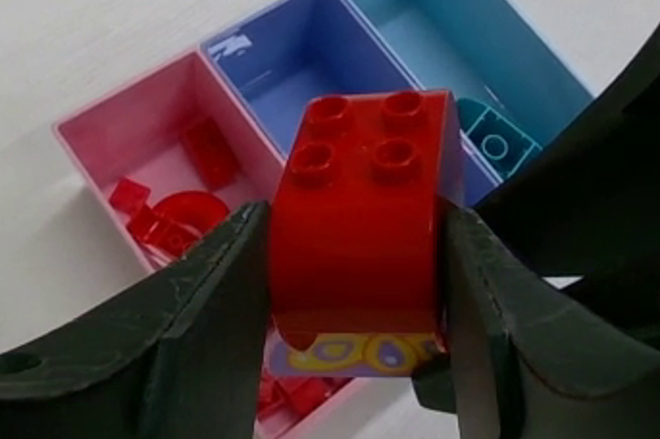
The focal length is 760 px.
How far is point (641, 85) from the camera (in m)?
0.155
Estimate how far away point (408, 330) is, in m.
0.142
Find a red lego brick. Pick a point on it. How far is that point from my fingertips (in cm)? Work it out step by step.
Where the fingertips would meet: pixel (355, 222), depth ≈ 14.9 cm
Red lego brick: pixel (376, 162), depth ≈ 14.1 cm
Forward = object depth - fingertip depth = 14.1 - 14.9 = -0.8 cm
Right of the fingertips ≈ 0.4 cm
Down from the fingertips ≈ -1.2 cm
Straight-line distance = √(forward² + right² + down²) = √((-0.8)² + 0.4² + (-1.2)²) = 1.5 cm
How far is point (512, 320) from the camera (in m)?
0.087
